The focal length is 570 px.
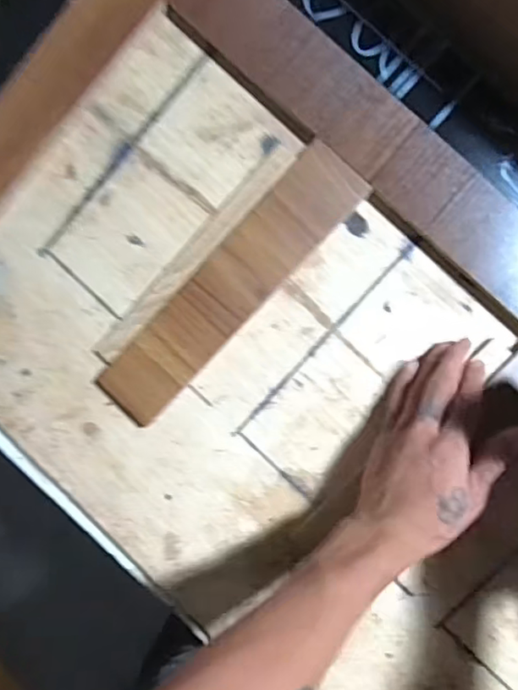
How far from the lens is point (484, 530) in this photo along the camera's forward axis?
0.478 meters

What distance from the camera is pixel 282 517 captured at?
1.595ft

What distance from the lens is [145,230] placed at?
50.2 cm

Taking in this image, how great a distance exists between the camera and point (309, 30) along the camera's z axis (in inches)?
18.54

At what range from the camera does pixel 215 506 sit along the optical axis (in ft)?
1.617

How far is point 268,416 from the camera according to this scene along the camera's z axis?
19.29 inches

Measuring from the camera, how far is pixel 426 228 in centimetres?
47.0

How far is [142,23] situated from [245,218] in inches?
7.39

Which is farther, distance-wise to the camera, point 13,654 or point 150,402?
point 13,654

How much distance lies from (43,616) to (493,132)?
1.336 m

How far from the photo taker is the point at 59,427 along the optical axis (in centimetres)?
50.8

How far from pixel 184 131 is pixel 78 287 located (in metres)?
0.162

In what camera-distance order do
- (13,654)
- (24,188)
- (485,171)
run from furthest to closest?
(13,654), (24,188), (485,171)

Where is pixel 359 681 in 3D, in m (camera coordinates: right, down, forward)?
(0.087, 0.292, 0.479)

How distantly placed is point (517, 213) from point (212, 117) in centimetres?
25.9

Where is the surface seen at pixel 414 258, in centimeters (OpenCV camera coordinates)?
(12.6, -7.0, 48.3)

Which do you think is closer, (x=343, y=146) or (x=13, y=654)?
(x=343, y=146)

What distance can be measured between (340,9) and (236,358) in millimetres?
287

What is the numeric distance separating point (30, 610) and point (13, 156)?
3.818 feet

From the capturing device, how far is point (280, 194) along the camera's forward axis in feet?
1.584

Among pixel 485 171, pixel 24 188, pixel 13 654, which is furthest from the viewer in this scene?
pixel 13 654

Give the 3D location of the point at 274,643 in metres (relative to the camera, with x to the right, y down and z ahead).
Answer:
(0.009, 0.175, 0.322)
